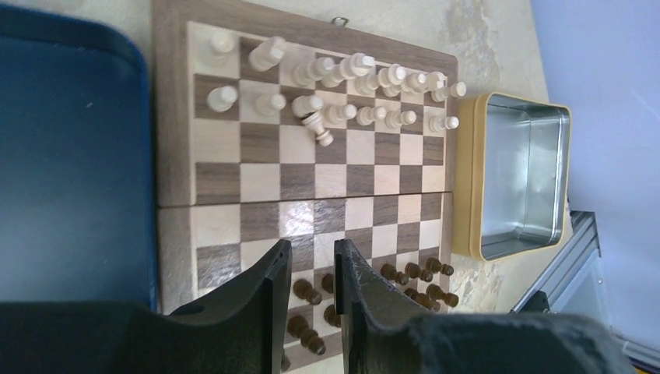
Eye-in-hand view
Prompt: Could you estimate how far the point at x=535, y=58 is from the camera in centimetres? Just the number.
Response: 48.4

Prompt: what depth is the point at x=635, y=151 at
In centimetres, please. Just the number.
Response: 49.8

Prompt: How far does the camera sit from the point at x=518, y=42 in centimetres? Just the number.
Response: 45.5

